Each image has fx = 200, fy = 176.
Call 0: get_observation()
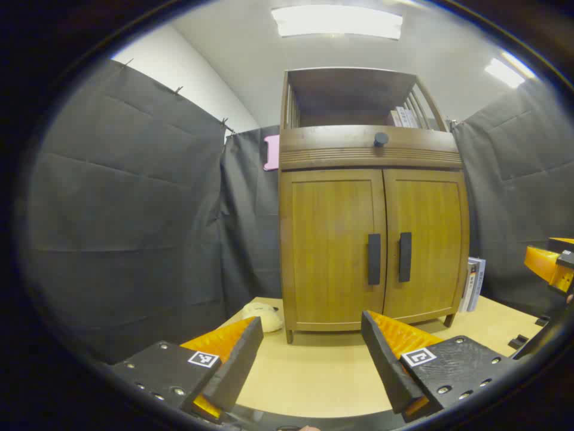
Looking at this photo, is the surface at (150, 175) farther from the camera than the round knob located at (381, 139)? yes
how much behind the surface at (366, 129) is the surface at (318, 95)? approx. 12.0 inches
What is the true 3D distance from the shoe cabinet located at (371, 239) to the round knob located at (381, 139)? approx. 12.6 inches
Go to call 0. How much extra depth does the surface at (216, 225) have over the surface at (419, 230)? approx. 38.0 inches
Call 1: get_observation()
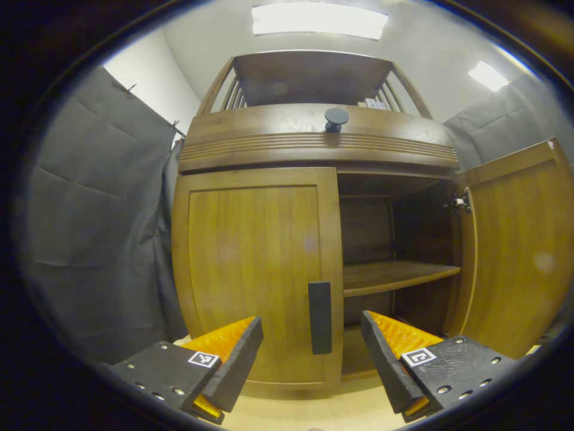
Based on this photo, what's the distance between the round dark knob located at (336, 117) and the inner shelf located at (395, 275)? approx. 14.4 inches
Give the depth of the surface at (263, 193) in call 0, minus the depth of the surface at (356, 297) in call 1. 29.6 inches
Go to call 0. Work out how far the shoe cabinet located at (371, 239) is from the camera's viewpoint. approx. 17.6 inches
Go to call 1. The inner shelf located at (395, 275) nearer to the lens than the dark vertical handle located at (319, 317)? no
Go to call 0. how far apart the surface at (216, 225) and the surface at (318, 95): approx. 47.2 inches
